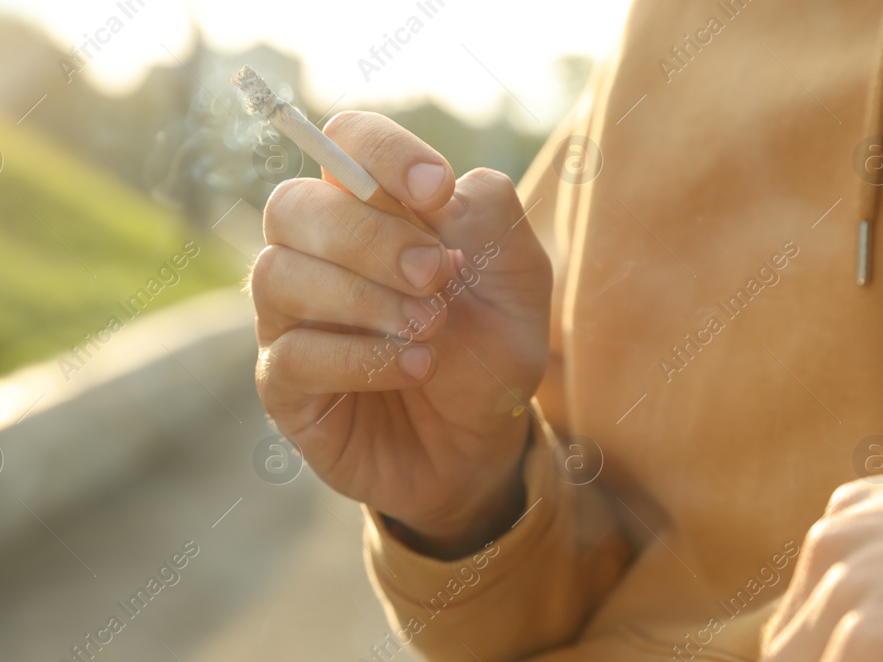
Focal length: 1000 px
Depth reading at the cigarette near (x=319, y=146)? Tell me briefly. Around 31.2 centimeters.
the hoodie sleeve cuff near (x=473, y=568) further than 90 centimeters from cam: nope
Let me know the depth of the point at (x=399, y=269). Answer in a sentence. I'd say 32.0 centimeters.
